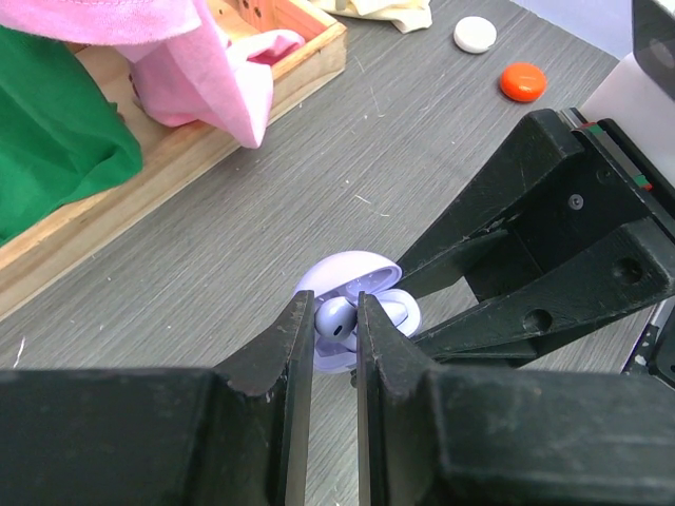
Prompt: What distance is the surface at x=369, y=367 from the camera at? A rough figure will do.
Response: Its depth is about 8 cm.

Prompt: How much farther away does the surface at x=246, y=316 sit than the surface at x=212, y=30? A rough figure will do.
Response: 11 cm.

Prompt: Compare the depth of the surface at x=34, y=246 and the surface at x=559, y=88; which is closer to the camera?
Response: Should be the surface at x=34, y=246.

